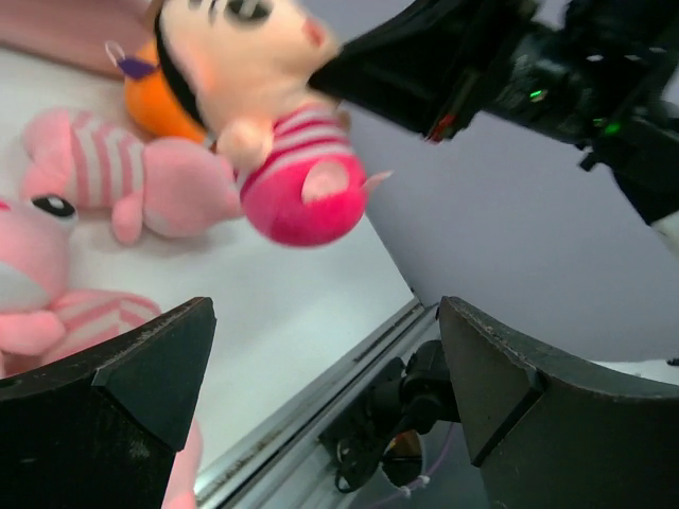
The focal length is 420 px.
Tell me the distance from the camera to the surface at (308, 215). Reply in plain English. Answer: 23.6 cm from the camera.
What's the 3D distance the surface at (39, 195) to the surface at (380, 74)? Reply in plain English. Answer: Around 29.5 cm, point to point.
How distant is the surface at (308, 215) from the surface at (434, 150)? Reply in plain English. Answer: I get 53.0 cm.
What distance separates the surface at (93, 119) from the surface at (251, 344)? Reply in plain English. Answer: Roughly 26.7 cm.
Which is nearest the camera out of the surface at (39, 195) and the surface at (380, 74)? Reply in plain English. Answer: That's the surface at (380, 74).
